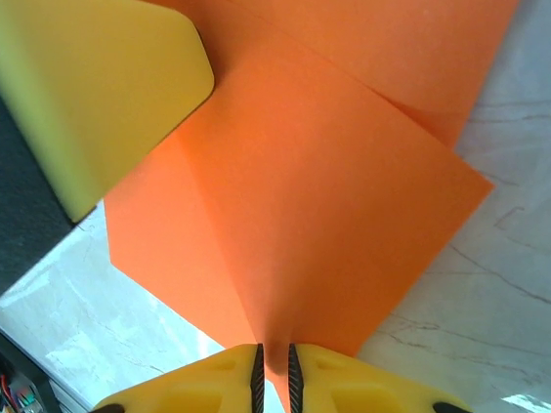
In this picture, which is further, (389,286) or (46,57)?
(389,286)

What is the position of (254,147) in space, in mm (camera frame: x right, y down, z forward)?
(-5, -12, 83)

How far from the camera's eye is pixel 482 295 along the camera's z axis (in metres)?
0.067

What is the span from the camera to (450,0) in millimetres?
53

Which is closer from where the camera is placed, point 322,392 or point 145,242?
point 322,392

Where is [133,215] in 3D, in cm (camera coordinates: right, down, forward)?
(-4.5, 0.3, 12.2)

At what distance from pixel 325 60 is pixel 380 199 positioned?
2.6cm

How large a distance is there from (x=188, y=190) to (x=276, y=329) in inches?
1.70

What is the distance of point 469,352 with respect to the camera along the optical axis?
0.073 metres

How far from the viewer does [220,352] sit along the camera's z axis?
0.082 metres

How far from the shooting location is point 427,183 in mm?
65

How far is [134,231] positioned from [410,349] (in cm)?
9.1

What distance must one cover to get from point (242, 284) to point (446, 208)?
0.188 feet

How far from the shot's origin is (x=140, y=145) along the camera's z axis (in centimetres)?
6.2

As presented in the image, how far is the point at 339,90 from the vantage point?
67 millimetres

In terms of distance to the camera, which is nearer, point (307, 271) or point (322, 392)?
point (322, 392)

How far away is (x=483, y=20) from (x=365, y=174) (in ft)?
0.094

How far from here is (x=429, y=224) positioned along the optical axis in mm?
67

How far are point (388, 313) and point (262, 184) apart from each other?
0.039m

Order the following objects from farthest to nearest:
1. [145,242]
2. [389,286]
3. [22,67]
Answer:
[145,242] → [389,286] → [22,67]

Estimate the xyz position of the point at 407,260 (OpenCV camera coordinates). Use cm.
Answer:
(2.5, 1.0, 7.2)

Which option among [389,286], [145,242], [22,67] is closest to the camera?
[22,67]

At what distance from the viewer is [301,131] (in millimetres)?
75
